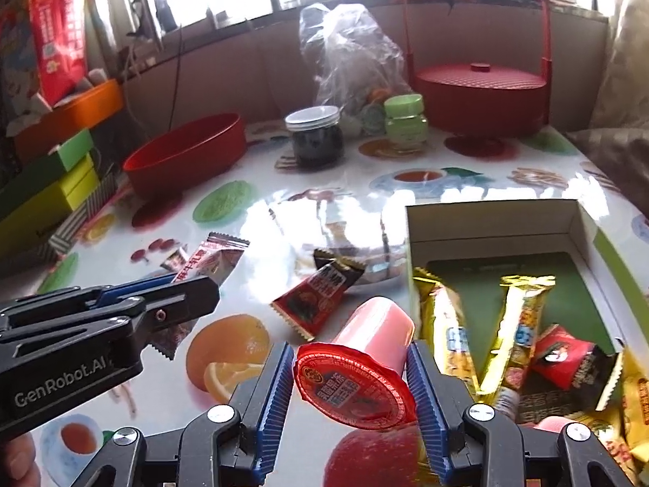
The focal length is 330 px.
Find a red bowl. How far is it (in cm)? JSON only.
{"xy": [205, 147], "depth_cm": 41.5}
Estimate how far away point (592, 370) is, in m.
0.129
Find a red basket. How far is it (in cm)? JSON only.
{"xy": [482, 100], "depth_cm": 38.0}
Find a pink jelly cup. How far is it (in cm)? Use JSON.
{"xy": [352, 376], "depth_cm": 10.2}
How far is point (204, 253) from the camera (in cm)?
16.3
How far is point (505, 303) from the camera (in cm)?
18.4
